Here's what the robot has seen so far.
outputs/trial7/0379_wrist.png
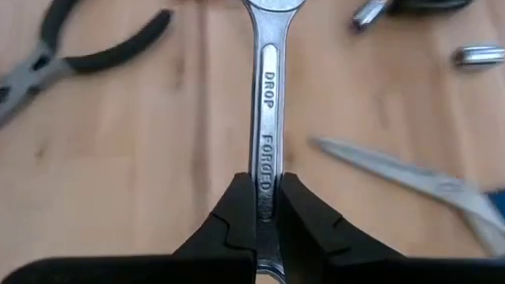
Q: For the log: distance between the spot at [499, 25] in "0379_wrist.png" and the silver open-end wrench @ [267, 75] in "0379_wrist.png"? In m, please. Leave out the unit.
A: 0.247
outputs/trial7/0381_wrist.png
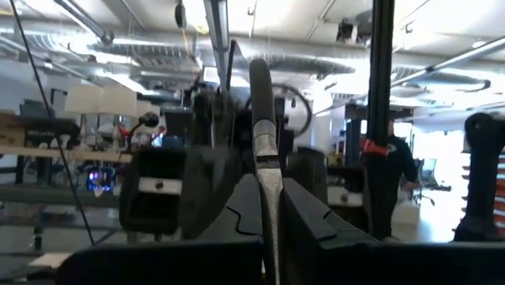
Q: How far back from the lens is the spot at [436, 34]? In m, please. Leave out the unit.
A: 3.646
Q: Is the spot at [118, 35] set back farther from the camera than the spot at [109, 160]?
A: Yes.
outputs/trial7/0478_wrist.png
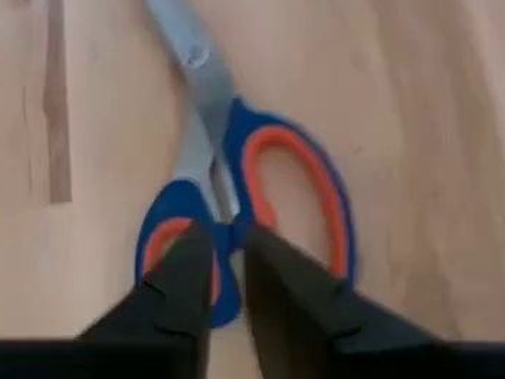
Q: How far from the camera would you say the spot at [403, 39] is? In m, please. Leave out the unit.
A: 0.193
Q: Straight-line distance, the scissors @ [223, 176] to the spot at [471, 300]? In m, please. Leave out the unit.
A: 0.095
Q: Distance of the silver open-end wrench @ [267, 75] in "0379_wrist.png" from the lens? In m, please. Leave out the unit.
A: 0.109
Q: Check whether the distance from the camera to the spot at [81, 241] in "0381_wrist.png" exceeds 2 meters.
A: Yes.
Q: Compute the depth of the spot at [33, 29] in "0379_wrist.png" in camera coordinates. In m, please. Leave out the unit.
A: 0.212
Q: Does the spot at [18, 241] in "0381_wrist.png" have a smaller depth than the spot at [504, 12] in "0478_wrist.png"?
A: No.
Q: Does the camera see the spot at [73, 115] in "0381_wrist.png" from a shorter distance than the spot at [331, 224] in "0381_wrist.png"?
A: No.
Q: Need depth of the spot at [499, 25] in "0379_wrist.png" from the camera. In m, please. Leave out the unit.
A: 0.254
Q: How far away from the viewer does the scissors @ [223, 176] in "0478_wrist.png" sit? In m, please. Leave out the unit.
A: 0.178
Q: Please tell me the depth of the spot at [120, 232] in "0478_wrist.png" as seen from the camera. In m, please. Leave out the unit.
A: 0.178
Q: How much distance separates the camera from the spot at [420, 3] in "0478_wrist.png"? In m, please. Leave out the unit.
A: 0.197
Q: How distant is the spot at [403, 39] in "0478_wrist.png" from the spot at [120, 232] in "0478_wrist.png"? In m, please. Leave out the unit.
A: 0.137
